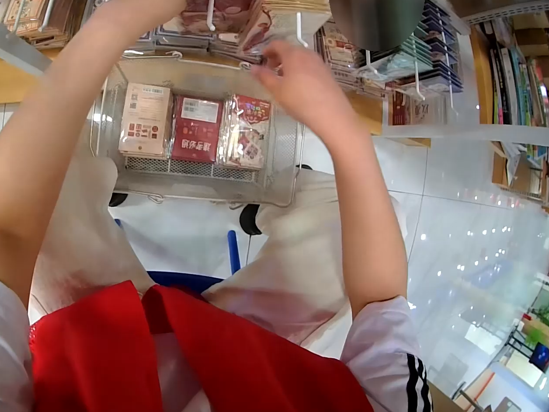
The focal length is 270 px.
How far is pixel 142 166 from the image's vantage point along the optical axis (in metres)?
0.518

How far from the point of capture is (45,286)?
0.200m

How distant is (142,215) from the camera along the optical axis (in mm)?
642

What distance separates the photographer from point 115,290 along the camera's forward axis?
210mm

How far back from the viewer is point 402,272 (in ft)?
0.887

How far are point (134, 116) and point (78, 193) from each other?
28.0cm

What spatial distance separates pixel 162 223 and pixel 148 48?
1.470 feet

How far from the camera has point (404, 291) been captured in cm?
27.5

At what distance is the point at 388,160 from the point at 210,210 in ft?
2.198

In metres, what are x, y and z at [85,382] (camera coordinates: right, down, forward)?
(-0.113, 0.121, 0.116)

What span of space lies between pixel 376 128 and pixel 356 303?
2.161ft

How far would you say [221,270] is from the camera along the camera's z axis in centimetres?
77.2

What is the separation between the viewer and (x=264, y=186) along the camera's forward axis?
612mm

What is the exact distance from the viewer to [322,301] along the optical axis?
337 millimetres

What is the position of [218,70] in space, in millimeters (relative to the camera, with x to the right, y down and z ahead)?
(-97, -263, 470)

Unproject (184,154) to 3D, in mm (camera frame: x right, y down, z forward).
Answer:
(-188, -110, 542)
